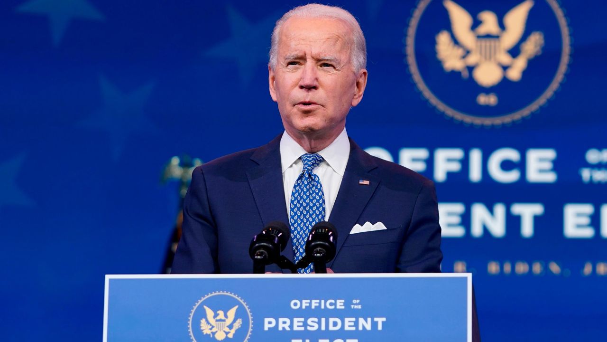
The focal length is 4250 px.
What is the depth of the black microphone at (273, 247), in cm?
776.0
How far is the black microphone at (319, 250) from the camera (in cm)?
776.4
